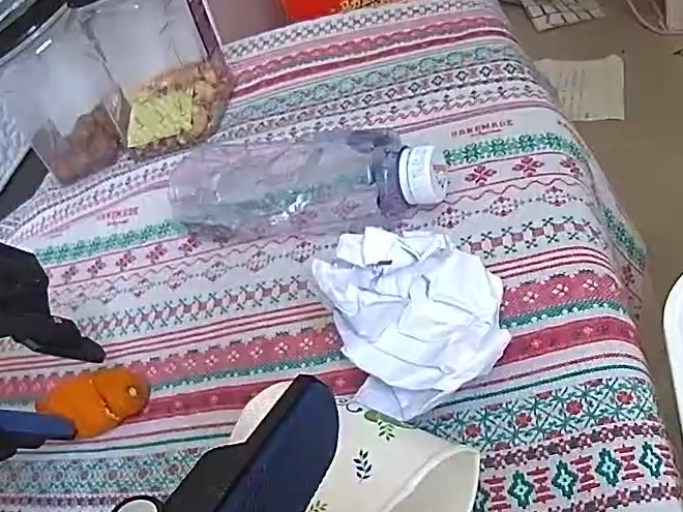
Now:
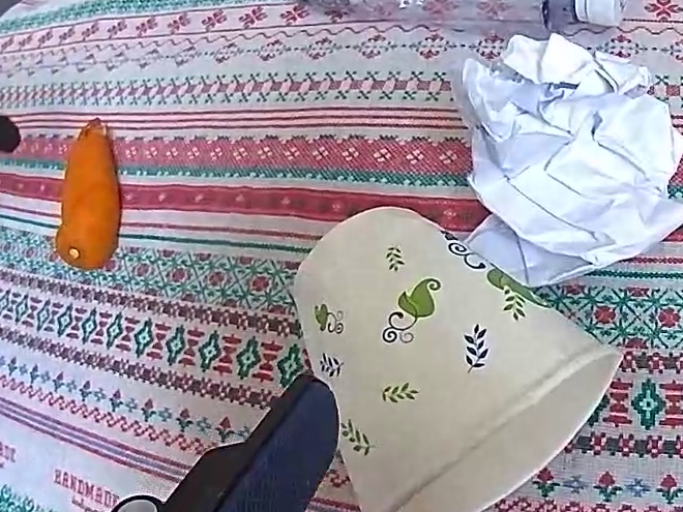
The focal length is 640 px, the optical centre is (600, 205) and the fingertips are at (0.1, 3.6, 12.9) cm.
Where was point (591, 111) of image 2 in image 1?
[416, 276]
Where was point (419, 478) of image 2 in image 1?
out of view
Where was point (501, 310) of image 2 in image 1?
[377, 437]
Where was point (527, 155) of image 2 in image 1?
[377, 321]
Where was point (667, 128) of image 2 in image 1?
[484, 275]
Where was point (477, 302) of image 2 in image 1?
[359, 434]
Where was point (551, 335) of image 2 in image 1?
[416, 446]
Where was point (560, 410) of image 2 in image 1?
[436, 495]
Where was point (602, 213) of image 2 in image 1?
[442, 351]
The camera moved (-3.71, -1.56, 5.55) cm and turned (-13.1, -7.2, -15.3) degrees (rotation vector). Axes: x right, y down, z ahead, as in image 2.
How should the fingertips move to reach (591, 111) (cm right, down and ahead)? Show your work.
In image 1: (416, 276)
Lens distortion: too large to triangulate
Depth ≈ 19.0 cm
Right of the camera = (x − centre x) × depth / focal length = (591 − 600) × 19.0 / 640 = -0.3 cm
Down from the camera = (y − centre y) × depth / focal length = (111 − 205) × 19.0 / 640 = -2.8 cm
From the fingertips = (right, down, depth) − fingertips = (-0.3, -2.8, 19.0) − (0.1, 3.6, 12.9) = (-0.4, -6.4, 6.1) cm
Would closing now pinch that exact spot? no
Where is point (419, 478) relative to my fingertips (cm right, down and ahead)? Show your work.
In image 1: out of view, so can't triangulate
Depth ≈ 13.7 cm
Right of the camera ≈ -4.3 cm
Down from the camera ≈ 6.5 cm
From the fingertips = (right, down, depth) − fingertips = (-4.3, 6.5, 13.7) − (0.1, 3.6, 12.9) = (-4.4, 2.9, 0.8) cm
Would closing now pinch that exact spot? no
